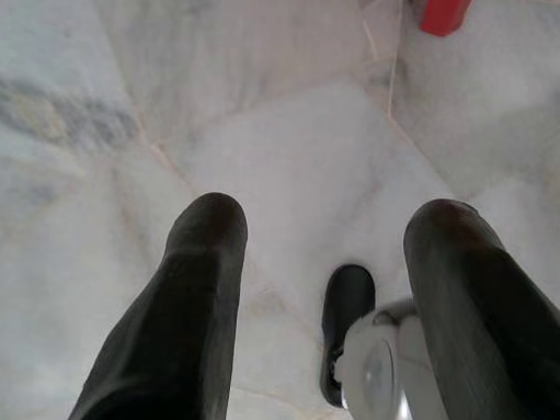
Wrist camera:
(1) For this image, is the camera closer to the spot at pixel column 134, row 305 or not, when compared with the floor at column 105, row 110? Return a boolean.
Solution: True
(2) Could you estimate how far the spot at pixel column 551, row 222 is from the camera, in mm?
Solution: ~642 mm.
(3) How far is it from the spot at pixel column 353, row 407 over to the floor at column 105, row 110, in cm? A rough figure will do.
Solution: ~56 cm.
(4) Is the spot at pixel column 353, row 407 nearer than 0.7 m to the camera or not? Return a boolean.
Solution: True
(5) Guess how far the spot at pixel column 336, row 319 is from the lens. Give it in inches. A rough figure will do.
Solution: ~24 in.
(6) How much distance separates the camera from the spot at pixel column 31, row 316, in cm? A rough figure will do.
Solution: ~67 cm.
